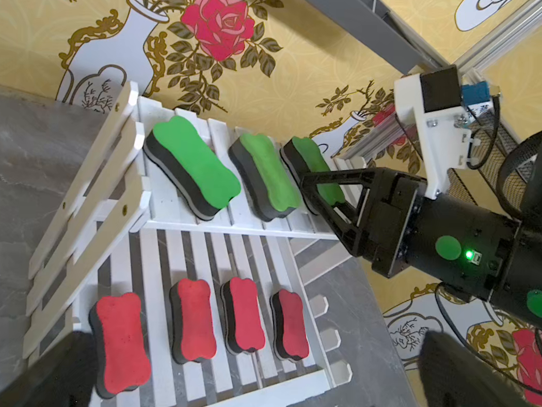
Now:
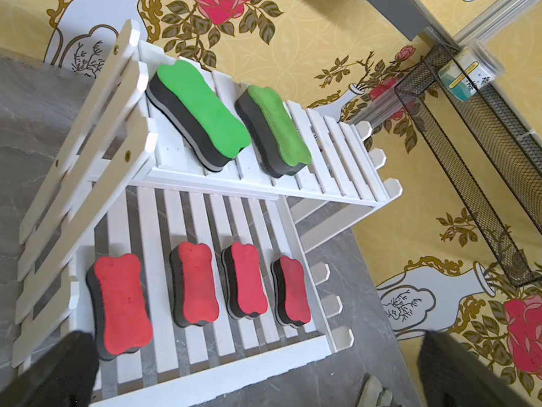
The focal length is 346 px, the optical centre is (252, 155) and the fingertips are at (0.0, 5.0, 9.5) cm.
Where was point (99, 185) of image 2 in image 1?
[102, 230]
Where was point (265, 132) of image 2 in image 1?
[256, 179]
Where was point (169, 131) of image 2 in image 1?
[163, 185]
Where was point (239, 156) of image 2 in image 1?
[231, 203]
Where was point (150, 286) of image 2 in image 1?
[150, 323]
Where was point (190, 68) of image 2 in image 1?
[185, 122]
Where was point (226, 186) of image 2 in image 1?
[218, 232]
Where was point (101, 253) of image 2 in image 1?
[104, 292]
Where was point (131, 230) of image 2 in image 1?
[133, 267]
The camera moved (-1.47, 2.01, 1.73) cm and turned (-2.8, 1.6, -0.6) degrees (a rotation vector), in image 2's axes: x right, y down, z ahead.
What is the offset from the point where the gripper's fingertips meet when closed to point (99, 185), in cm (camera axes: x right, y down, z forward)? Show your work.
Same point in image 1: (102, 230)
Lens distortion: small, but non-square pixels can throw off triangulation
Depth ≈ 22.2 cm
Right of the camera = (x - centre x) * depth / focal length = (99 - 252) * 22.2 / 346 = -9.8 cm
Down from the camera = (y - centre y) * depth / focal length = (185 - 155) * 22.2 / 346 = 1.9 cm
From the fingertips = (right, down, depth) - fingertips = (-9.8, 1.9, 22.2) - (0.0, 5.0, 9.5) = (-9.8, -3.1, 12.7) cm
Between the fingers? no
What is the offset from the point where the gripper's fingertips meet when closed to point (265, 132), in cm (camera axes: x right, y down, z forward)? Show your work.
Same point in image 1: (256, 179)
Lens distortion: small, but non-square pixels can throw off triangulation
Depth ≈ 26.0 cm
Right of the camera = (x - centre x) * depth / focal length = (265 - 252) * 26.0 / 346 = 1.0 cm
Down from the camera = (y - centre y) * depth / focal length = (132 - 155) * 26.0 / 346 = -1.7 cm
From the fingertips = (right, down, depth) - fingertips = (1.0, -1.7, 26.0) - (0.0, 5.0, 9.5) = (1.0, -6.7, 16.5) cm
Between the fingers? no
